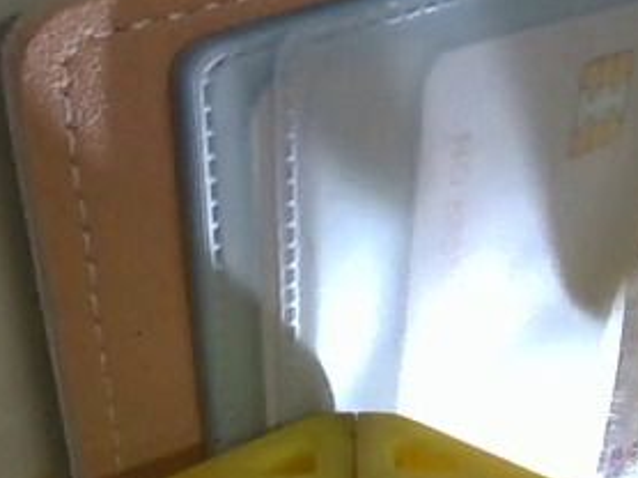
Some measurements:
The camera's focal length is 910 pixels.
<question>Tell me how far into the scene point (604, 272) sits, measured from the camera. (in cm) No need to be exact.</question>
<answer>12 cm</answer>
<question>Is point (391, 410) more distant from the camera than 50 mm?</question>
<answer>yes</answer>
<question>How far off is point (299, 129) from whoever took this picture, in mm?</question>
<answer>78 mm</answer>
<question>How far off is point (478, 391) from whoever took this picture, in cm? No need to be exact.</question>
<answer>11 cm</answer>
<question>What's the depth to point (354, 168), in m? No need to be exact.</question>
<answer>0.08 m</answer>
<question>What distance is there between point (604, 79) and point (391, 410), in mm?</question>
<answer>44 mm</answer>
